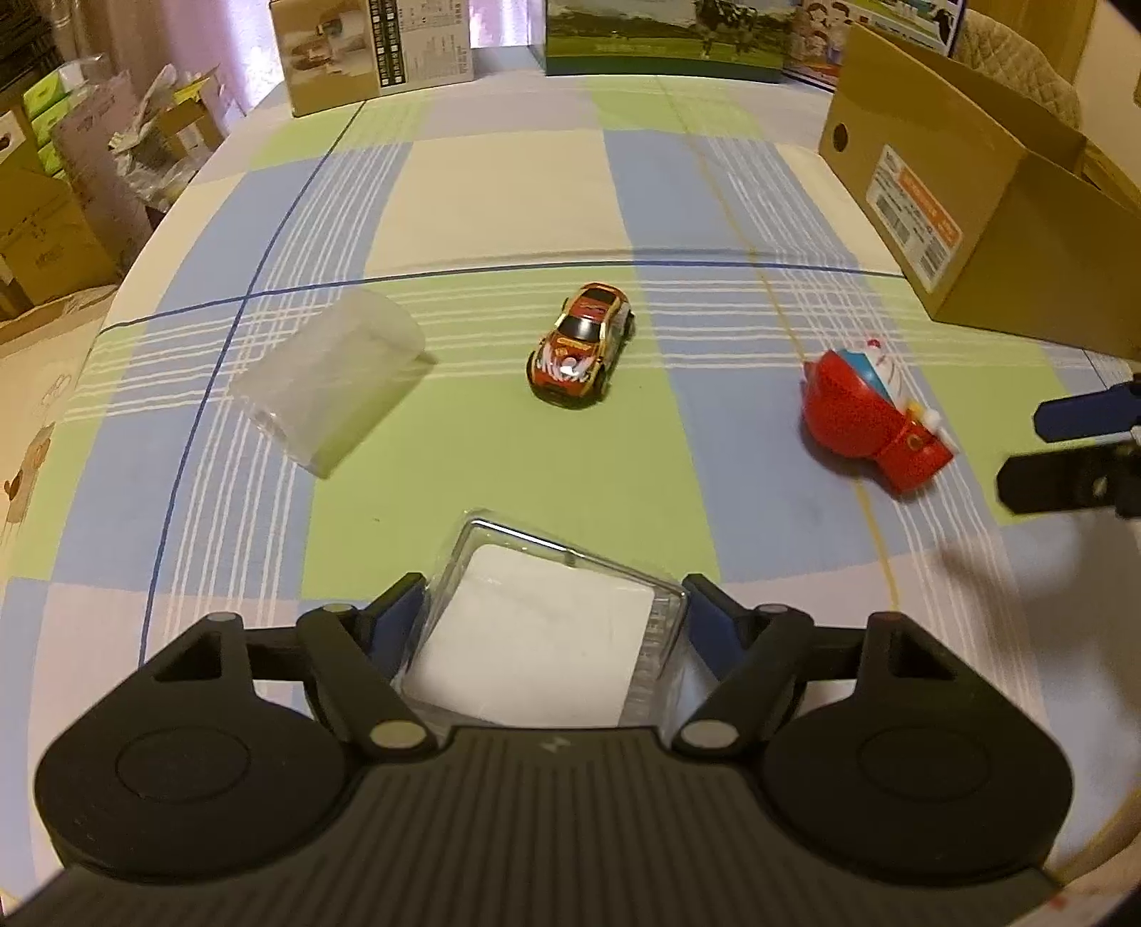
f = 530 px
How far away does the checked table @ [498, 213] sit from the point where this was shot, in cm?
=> 29.0 centimeters from the camera.
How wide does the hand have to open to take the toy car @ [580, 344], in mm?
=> Just about 31 millimeters.
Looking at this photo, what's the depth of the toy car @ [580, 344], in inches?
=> Roughly 8.3 inches.
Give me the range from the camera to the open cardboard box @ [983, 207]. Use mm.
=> It's about 188 millimeters away.
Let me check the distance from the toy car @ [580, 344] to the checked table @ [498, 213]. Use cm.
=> Close to 13.4 centimeters.
